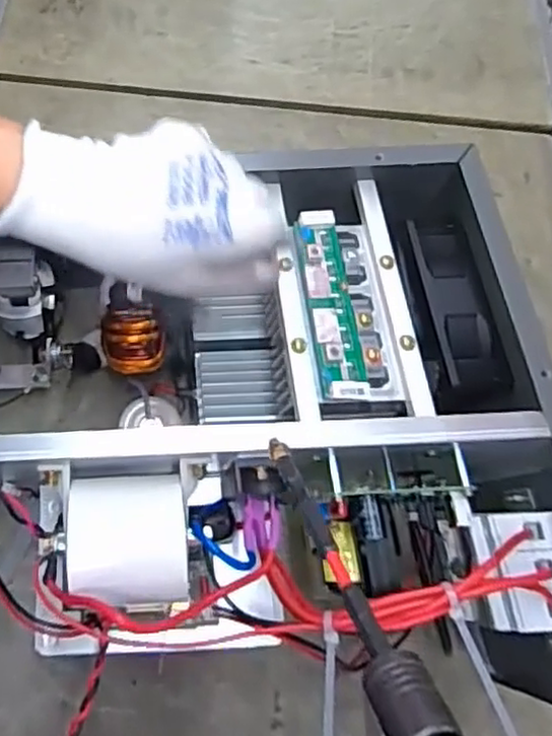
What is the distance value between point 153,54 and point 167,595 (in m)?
0.517

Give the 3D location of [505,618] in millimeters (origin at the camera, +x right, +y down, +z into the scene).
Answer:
(107, 113, 413)

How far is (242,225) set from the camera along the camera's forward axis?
0.327 m

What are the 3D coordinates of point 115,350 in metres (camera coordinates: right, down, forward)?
(-0.116, -0.016, 0.455)

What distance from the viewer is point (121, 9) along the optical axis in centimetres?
63.1

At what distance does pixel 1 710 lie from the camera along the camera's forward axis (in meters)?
0.508

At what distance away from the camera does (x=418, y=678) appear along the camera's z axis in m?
0.213

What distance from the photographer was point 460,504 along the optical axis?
1.355 feet

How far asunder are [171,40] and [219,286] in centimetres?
43.6

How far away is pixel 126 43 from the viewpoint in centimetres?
62.2

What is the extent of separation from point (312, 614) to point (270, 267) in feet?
0.579

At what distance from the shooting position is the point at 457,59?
2.216 feet

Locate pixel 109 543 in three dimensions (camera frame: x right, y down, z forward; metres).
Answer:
(-0.094, 0.086, 0.373)

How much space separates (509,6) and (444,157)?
1.364 ft

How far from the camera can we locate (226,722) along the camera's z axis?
0.534m

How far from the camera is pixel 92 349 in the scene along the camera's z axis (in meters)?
0.530

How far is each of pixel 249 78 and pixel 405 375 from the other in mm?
378
